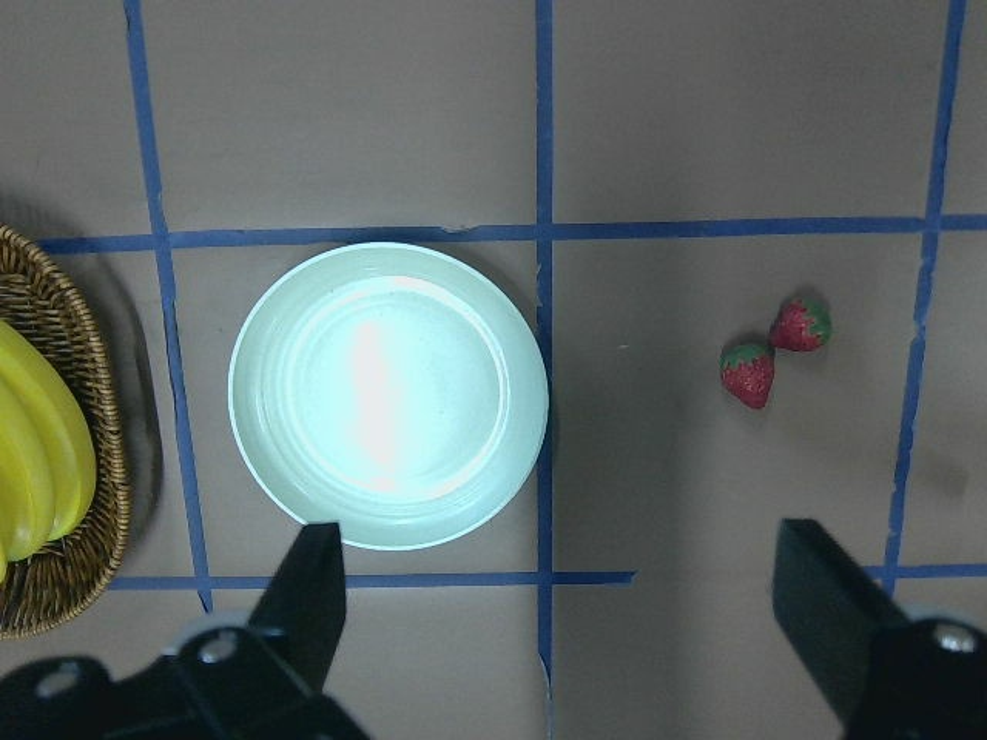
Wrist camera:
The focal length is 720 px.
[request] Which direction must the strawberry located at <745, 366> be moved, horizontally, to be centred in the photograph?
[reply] left
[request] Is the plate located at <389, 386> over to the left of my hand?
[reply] yep
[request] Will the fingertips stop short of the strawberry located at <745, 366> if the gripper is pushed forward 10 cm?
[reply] yep
